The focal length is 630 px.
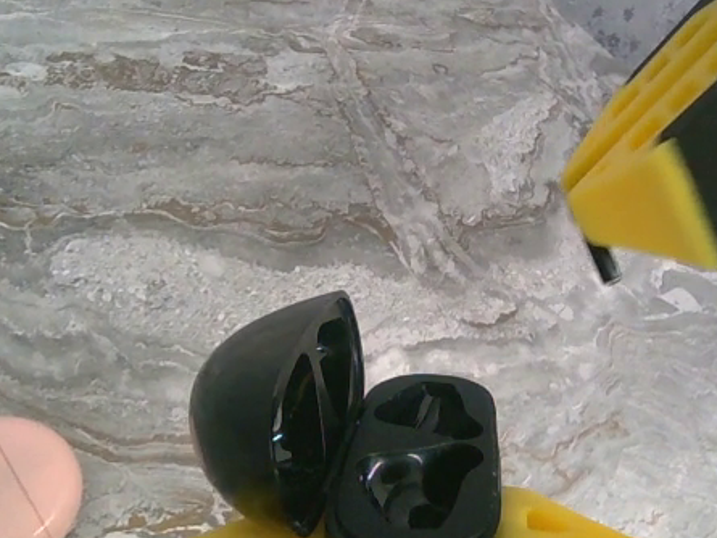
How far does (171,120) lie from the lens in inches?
13.14

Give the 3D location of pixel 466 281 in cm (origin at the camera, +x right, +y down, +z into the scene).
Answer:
(6.0, 0.7, 34.6)

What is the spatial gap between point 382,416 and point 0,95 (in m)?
0.288

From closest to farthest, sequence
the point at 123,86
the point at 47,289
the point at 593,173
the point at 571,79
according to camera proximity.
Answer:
1. the point at 593,173
2. the point at 47,289
3. the point at 123,86
4. the point at 571,79

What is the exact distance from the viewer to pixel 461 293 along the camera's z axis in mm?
339

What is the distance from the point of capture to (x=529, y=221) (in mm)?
401

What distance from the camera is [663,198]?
126 millimetres

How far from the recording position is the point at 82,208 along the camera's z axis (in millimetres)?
282

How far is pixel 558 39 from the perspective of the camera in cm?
58.0

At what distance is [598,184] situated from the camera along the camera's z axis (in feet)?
0.442

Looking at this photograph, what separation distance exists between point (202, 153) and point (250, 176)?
26mm

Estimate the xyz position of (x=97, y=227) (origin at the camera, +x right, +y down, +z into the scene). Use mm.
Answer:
(-113, -18, 279)

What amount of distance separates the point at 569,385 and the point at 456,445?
0.273 metres

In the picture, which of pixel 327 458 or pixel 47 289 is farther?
pixel 47 289

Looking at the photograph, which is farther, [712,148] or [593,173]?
[593,173]

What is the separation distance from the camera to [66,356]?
241 millimetres

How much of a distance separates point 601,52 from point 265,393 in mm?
629

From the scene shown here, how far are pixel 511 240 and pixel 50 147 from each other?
0.252 metres

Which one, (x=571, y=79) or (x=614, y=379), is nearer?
(x=614, y=379)

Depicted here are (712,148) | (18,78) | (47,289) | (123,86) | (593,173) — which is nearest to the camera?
(712,148)

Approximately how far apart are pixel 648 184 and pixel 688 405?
282mm

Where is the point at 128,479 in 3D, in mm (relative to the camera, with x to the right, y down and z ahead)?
(-81, 74, 223)

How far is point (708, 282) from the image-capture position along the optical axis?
0.439m
